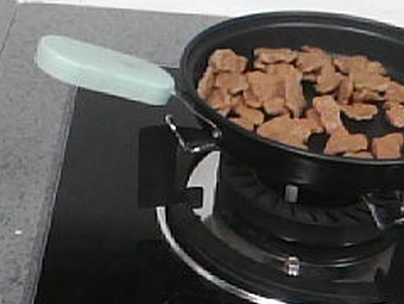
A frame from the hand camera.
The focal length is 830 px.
(1) How long is the pale mint handle @ (x=105, y=65) in actual size?
A) 12.4 cm
B) 6.3 cm
Solution: B) 6.3 cm
